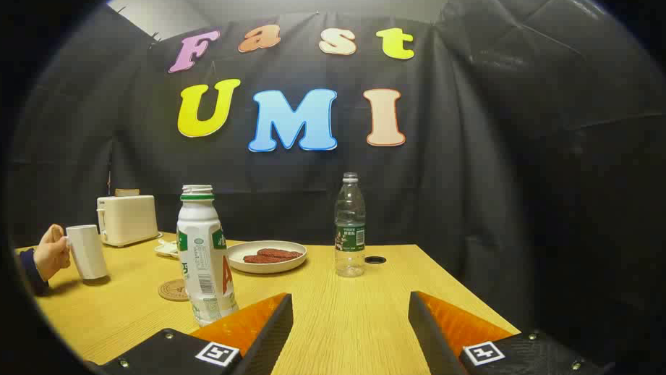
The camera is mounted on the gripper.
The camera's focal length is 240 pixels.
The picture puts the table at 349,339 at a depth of 22.1 centimeters.
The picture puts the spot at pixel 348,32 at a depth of 101.2 centimeters.
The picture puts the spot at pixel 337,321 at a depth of 26.8 centimeters.
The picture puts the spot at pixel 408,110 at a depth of 98.1 centimeters.
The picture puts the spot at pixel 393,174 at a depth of 96.4 centimeters.
